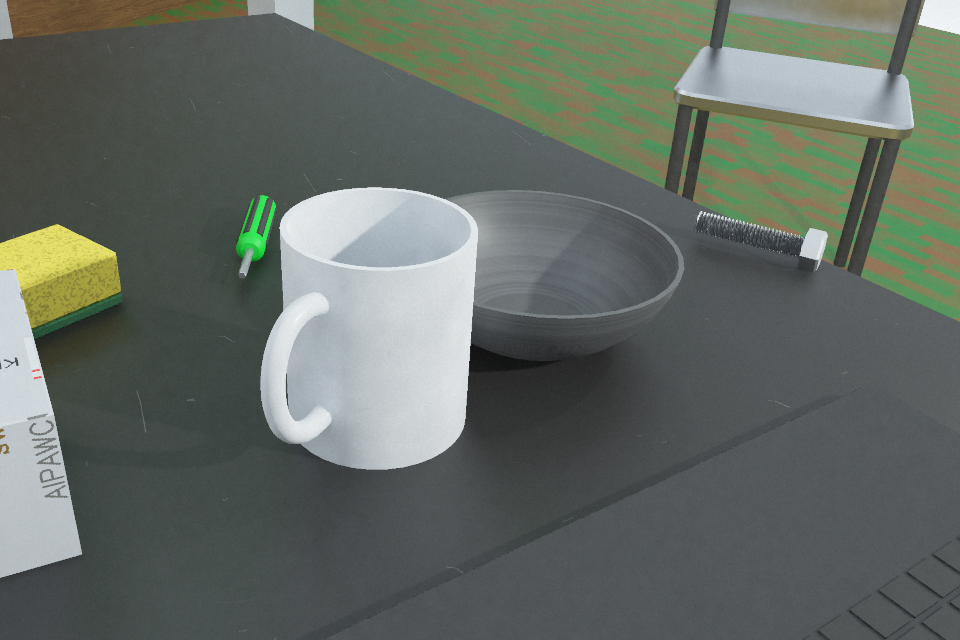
Which is closer to where the photo was taken from, the screwdriver at (255, 231) or the point at (183, 630)? Tell me briefly. The nearer one is the point at (183, 630).
Is the point at (375, 243) in front of the mug at (372, 327), as seen from the camera? no
Estimate the distance from the camera to the bowl at (564, 273). Answer in centimetres. Tell me briefly. Somewhere near 59.5 cm.
Could you tell me how far apart the mug at (372, 327) and the screwdriver at (255, 231) really are (centimetres)? Tell me briefly. Best guess: 23.7 cm.
How far off is the bolt at (767, 238) from whoever took this picture (centimetres)? Tell me briefly. 65.3 cm from the camera.
What's the additional depth of the point at (327, 183) compared with the point at (216, 379) (centimetres)? Tell me briefly. I'd say 23.6 cm.
